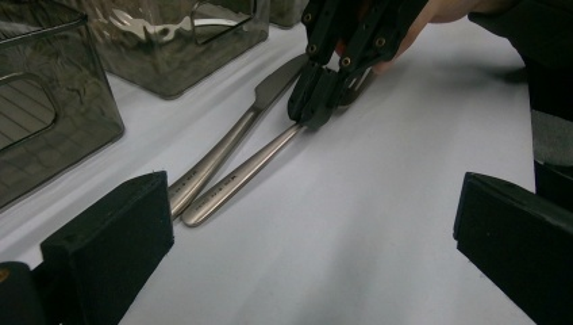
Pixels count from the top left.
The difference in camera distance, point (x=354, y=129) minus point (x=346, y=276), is 8 cm.
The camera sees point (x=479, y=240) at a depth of 7 cm.
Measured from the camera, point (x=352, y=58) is 18 cm away.
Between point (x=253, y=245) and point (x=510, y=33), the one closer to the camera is point (x=253, y=245).
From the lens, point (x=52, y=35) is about 14 cm away.
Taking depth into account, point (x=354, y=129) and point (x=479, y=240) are 16 cm apart.
